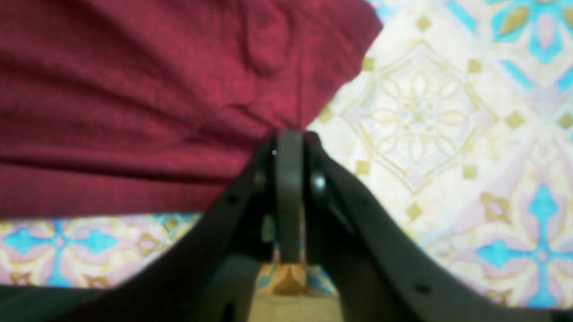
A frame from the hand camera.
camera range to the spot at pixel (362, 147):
158 millimetres
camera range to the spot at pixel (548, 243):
146 millimetres
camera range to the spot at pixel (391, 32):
161 millimetres
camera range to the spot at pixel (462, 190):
152 millimetres
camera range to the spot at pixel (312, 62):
155 millimetres
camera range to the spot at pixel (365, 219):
75 millimetres
